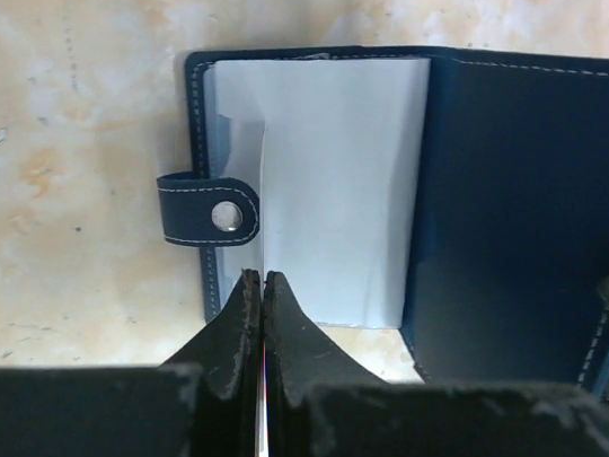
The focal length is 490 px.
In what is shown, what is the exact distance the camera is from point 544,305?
0.399 feet

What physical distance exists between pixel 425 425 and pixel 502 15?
0.236 meters

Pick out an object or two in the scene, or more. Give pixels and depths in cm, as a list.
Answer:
- card holder (545, 199): 11.6 cm

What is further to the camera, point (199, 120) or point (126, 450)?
point (199, 120)

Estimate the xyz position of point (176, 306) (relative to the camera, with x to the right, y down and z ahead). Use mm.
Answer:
(-49, 29, 182)

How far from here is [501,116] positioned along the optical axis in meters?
0.124

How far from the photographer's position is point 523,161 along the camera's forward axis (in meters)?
0.120

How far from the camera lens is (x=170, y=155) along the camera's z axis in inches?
6.45

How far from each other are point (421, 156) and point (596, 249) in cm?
6.5

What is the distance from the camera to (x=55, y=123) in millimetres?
142

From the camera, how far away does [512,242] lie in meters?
0.128

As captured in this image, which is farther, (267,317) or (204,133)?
(204,133)

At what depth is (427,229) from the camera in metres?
0.163

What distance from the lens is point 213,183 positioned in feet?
0.490

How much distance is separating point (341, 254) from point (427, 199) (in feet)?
0.118

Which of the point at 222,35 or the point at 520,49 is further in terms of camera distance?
the point at 520,49

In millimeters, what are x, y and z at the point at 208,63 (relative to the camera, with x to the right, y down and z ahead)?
(-31, -53, 154)

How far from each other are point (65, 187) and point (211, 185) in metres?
0.047
